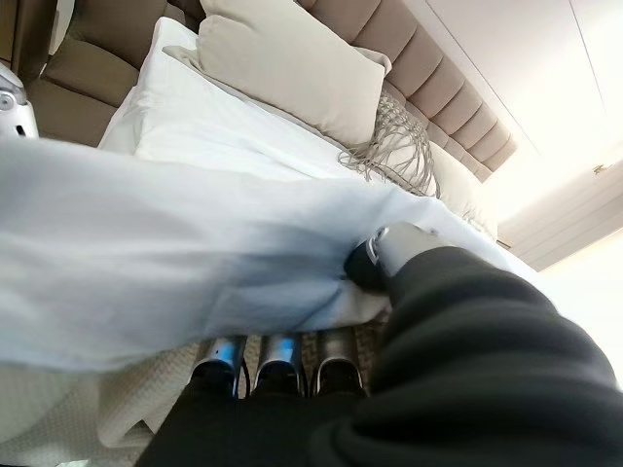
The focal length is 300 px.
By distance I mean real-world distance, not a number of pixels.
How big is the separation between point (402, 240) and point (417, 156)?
1030mm

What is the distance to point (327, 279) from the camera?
101mm

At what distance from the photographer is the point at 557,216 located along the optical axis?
216.1 centimetres

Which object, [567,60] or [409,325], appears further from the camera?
[567,60]

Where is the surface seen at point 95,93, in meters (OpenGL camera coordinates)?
(-0.460, 0.315, -0.654)

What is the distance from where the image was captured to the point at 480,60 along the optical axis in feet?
4.394

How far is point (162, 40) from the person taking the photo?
64.9 cm

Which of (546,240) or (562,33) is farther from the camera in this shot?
(546,240)

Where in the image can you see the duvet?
(146, 262)

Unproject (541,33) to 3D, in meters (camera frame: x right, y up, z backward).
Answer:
(1.045, 0.905, -1.315)

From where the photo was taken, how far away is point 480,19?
1210 mm

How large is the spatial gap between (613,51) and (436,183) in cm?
133.3

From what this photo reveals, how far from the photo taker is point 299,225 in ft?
0.314

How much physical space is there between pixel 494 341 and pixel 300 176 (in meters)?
0.588

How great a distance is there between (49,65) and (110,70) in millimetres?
124

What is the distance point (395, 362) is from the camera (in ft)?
0.179

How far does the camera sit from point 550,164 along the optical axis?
2.026 metres

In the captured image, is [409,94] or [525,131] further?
[525,131]
